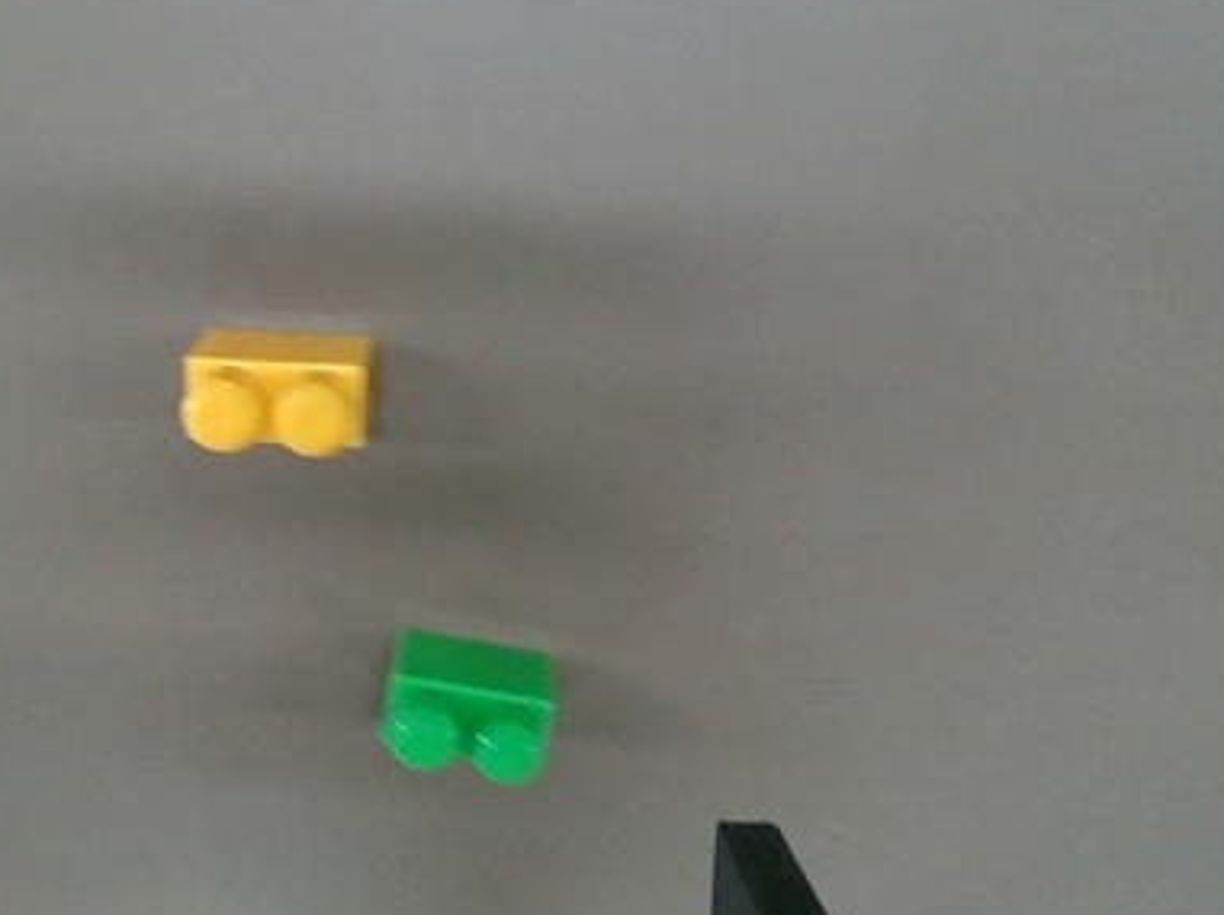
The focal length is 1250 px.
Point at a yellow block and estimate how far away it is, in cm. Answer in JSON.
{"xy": [261, 383], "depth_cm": 44.4}
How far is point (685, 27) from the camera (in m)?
0.43
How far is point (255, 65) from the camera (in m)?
0.44
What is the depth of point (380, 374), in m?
0.48
